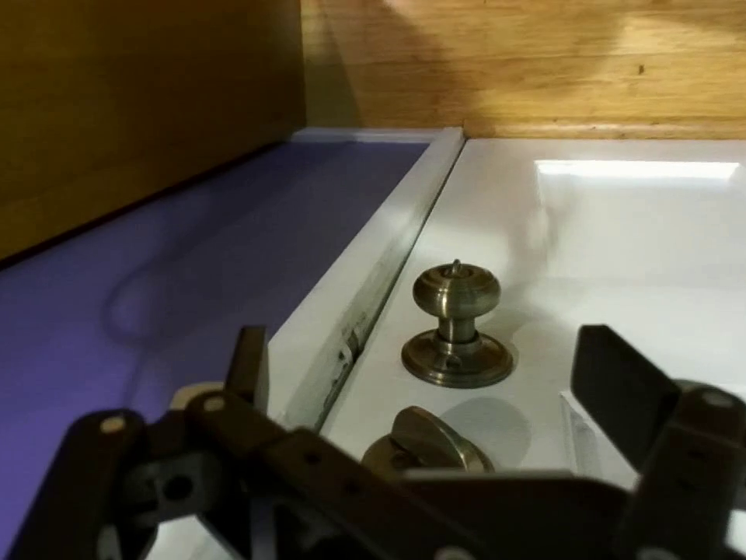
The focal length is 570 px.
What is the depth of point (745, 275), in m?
0.477
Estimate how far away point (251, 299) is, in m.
0.461
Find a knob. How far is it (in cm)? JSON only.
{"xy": [455, 356], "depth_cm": 34.5}
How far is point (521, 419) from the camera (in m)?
0.303
